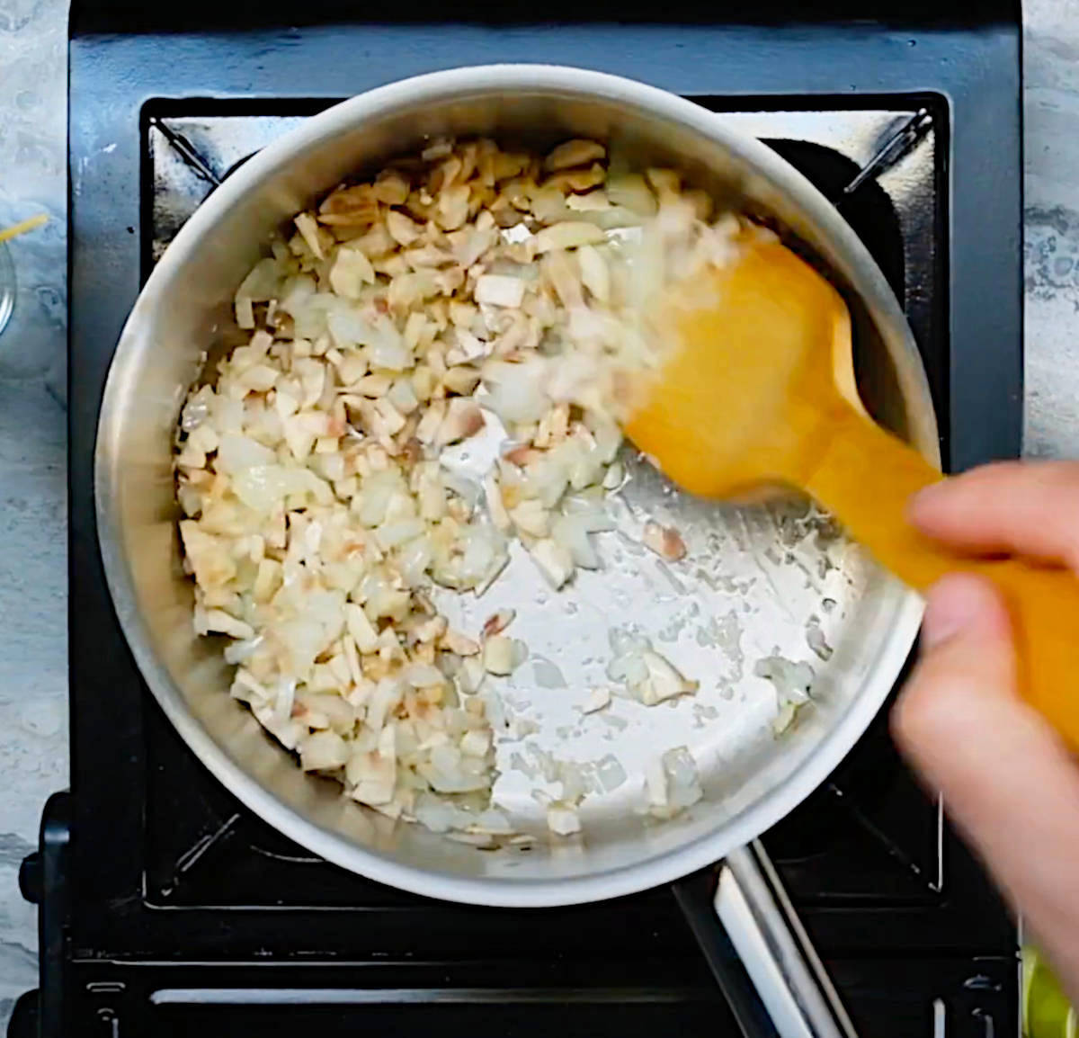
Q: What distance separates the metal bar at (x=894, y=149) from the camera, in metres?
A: 0.620
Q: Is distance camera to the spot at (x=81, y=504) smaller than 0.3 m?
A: no
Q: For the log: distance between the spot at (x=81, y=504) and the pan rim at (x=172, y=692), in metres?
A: 0.065
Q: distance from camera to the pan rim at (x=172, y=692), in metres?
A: 0.595
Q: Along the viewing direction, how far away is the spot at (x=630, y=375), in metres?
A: 0.619
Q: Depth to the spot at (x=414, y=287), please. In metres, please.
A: 0.633
